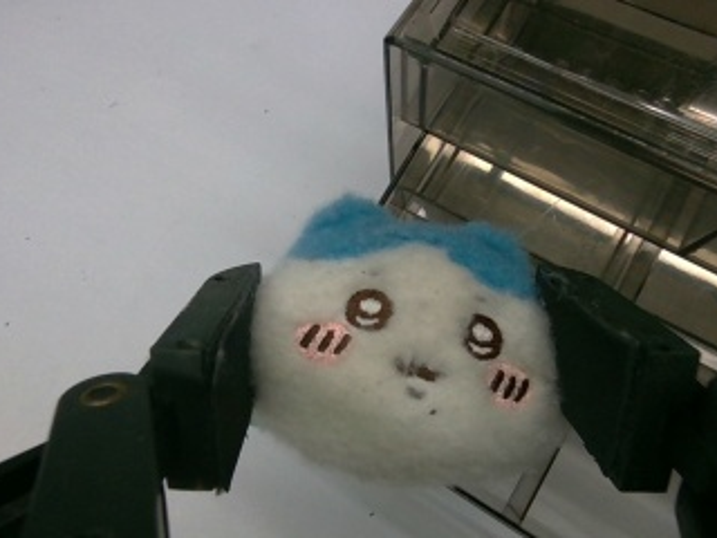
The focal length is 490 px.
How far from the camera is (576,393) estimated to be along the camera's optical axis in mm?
82

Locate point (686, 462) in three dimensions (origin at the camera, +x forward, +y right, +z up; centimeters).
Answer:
(6.6, 4.5, -2.7)

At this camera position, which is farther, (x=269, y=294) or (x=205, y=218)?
(x=205, y=218)

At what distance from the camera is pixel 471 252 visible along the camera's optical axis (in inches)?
3.62

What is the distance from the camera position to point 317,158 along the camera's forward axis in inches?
8.43

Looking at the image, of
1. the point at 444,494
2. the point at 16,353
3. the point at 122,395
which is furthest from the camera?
the point at 16,353

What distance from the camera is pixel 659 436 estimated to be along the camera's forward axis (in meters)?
0.07

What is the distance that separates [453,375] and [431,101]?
0.223ft

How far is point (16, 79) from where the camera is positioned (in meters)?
0.24

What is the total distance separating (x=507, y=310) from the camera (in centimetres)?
8.8

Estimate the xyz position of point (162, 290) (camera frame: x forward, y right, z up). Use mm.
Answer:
(203, -82, -9)

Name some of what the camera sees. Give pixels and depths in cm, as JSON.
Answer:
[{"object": "box", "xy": [608, 144], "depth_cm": 9.7}, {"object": "small white plush toy", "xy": [404, 359], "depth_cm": 8.2}]

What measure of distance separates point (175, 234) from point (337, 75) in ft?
0.34

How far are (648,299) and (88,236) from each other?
0.23 m

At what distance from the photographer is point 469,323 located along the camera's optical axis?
0.279ft

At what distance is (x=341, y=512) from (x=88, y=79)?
0.23 m

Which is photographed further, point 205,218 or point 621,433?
point 205,218

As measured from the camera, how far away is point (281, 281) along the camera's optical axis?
8.9 cm
